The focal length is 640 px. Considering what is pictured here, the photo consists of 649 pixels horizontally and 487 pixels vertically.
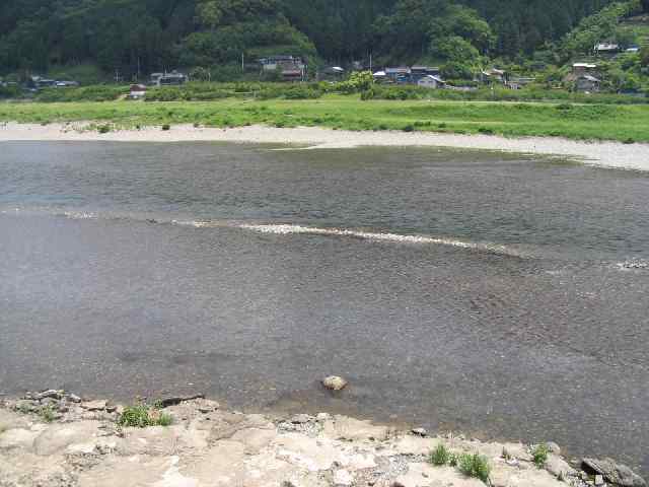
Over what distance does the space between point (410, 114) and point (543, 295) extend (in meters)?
56.7

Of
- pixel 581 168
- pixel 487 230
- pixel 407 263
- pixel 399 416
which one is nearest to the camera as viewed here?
pixel 399 416

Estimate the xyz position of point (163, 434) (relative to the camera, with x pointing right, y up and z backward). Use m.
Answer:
(-2.73, -3.24, -10.92)

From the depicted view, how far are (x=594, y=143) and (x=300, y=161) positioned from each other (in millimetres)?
25393

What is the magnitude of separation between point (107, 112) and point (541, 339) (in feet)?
236

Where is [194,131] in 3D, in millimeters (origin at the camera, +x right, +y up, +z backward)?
(-12985, 11166, -64125)

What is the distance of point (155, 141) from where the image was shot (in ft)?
194

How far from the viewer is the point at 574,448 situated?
436 inches

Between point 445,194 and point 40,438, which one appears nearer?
point 40,438

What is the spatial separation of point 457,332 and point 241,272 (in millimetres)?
7897

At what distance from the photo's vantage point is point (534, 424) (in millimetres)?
11883

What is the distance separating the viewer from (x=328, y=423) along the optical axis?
11.6m

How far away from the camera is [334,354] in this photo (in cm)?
1490

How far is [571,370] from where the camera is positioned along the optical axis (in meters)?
14.1

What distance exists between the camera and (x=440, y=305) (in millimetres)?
18047

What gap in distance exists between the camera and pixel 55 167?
4422 centimetres

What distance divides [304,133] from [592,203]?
34.7 meters

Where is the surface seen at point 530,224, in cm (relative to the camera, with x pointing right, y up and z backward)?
(875, 80, -2728)

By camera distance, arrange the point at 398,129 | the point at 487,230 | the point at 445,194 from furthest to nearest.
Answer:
the point at 398,129
the point at 445,194
the point at 487,230

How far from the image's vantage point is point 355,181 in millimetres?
37594

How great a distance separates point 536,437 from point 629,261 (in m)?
12.6

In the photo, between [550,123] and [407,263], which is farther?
[550,123]

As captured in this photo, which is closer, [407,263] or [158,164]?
[407,263]
